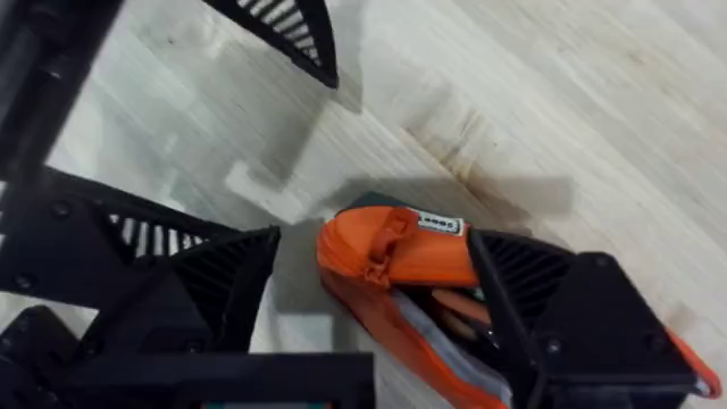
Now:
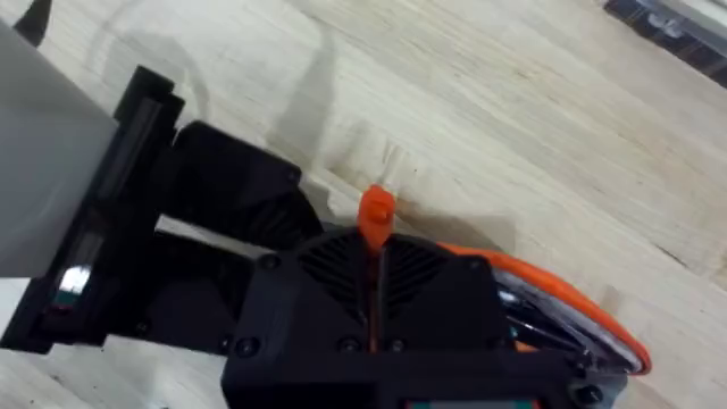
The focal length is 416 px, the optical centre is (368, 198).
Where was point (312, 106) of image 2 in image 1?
[400, 60]
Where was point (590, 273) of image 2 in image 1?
[663, 286]
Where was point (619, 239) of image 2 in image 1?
[706, 257]
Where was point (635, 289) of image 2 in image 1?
[712, 313]
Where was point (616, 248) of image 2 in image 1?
[700, 266]
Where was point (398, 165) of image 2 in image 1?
[477, 135]
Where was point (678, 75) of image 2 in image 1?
out of view
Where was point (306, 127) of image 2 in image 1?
[389, 82]
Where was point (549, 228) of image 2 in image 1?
[628, 231]
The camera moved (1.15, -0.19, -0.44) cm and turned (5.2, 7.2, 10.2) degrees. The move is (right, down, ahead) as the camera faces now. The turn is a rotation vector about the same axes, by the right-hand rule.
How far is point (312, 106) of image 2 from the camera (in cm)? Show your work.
Match in image 1: (400, 60)
Lens distortion: small
Corrected for the turn = (400, 60) rotated by (-5.2, -7.2, -10.2) degrees = (327, 102)
Parallax in x = 327 - 312 = 15 px
Pixels from centre = 327 - 368 = -41 px
Depth = (focal length · move right - pixels from centre · move ahead) / parallax = (416 · 1.15 - (-41) · (-0.44)) / 15 = (478.4 - 18.04) / 15 = 460.36 / 15 = 30.7 cm
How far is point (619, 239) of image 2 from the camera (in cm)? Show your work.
Match in image 1: (706, 257)
Lens distortion: small
Corrected for the turn = (706, 257) rotated by (-5.2, -7.2, -10.2) degrees = (638, 237)
Parallax in x = 638 - 619 = 19 px
Pixels from centre = 638 - 368 = 270 px
Depth = (focal length · move right - pixels from centre · move ahead) / parallax = (416 · 1.15 - 270 · (-0.44)) / 19 = (478.4 - (-118.8)) / 19 = 597.2 / 19 = 31.4 cm
